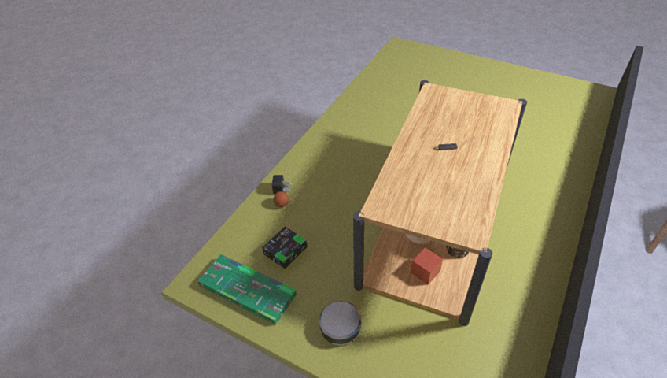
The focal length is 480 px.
* **the ball at pixel (x=281, y=199) camera range:** 1195 mm
* **sensor-to-cube at pixel (x=426, y=265) distance:** 1013 mm
* **the box at pixel (x=285, y=247)-point (x=547, y=121) closer to camera:** The box at pixel (x=285, y=247)
* **the can at pixel (x=340, y=323) z distance from camera:** 954 mm
* **point (x=377, y=95) z-depth:** 1545 mm
* **nearer item, point (x=243, y=280) vs point (x=0, y=260):** Point (x=243, y=280)
* **line length the ball at pixel (x=281, y=199) to the can at pixel (x=340, y=323):** 370 mm
* **point (x=377, y=95) to the box at pixel (x=285, y=247) dist:** 674 mm
